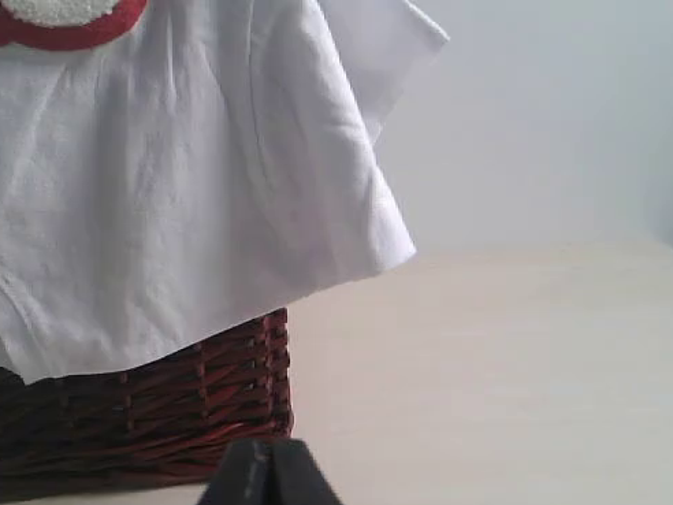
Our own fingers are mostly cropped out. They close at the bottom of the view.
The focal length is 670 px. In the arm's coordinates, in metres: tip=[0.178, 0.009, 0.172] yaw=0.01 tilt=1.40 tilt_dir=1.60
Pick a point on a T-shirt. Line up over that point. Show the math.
T-shirt: pixel (130, 179)
Where the gripper would land: below the image
Error right in the image ≈ -0.066 m
Error up in the image ≈ 0.222 m
Image right, in the arm's axes = (cos(yaw), sin(yaw)) = (cos(0.01), sin(0.01)) = (1.000, 0.010)
Image up, in the arm's axes = (-sin(yaw), cos(yaw)) = (-0.010, 1.000)
Move = error right · image right + error up · image up = -0.066 · (1.000, 0.010) + 0.222 · (-0.010, 1.000) = (-0.068, 0.221) m
Goal = tip + move = (0.178, 0.009) + (-0.068, 0.221) = (0.110, 0.230) m
Distance to move = √((-0.068)² + 0.221²) = 0.231 m
Already lined up (within 0.02 m)? 0.231 ≥ 0.02, so no
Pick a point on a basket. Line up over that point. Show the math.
Basket: pixel (62, 418)
Where the gripper would land: below the image
Error right in the image ≈ -0.134 m
Error up in the image ≈ 0.226 m
Image right, in the arm's axes = (cos(yaw), sin(yaw)) = (cos(0.01), sin(0.01)) = (1.000, 0.010)
Image up, in the arm's axes = (-sin(yaw), cos(yaw)) = (-0.010, 1.000)
Move = error right · image right + error up · image up = -0.134 · (1.000, 0.010) + 0.226 · (-0.010, 1.000) = (-0.136, 0.225) m
Goal = tip + move = (0.178, 0.009) + (-0.136, 0.225) = (0.042, 0.234) m
Distance to move = √((-0.136)² + 0.225²) = 0.263 m
Already lined up (within 0.02 m)? 0.263 ≥ 0.02, so no
